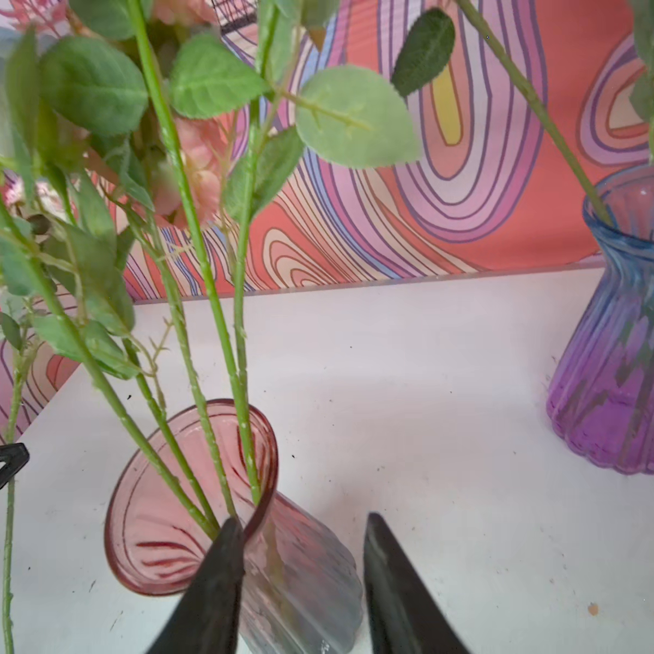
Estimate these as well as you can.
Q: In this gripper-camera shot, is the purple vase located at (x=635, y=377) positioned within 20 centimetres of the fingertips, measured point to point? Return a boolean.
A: false
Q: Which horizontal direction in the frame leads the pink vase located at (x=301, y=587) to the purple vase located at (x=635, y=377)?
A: right
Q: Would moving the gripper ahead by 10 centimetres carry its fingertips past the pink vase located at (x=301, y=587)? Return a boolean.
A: true
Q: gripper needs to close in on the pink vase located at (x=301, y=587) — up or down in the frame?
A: down
